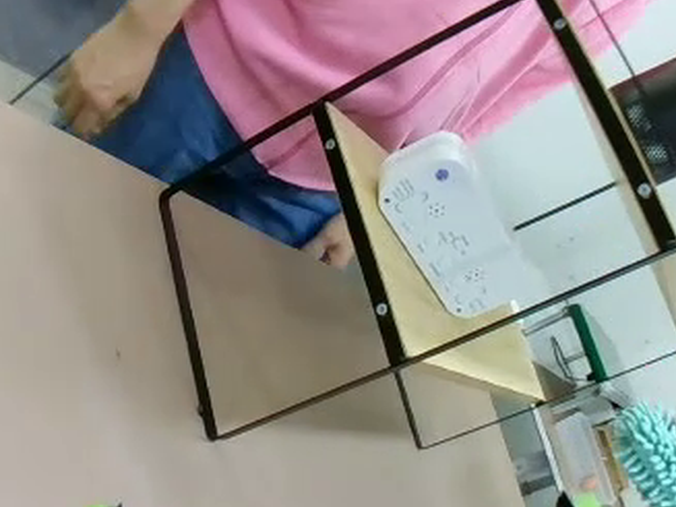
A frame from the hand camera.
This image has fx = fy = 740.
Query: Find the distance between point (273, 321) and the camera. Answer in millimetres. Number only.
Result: 686
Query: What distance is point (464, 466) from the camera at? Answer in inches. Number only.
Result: 39.0
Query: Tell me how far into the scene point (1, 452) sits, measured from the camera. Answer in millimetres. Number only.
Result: 341
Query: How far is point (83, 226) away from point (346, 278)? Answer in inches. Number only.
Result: 18.1
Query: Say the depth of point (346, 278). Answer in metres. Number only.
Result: 0.919
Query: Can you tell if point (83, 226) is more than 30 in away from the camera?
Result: nope
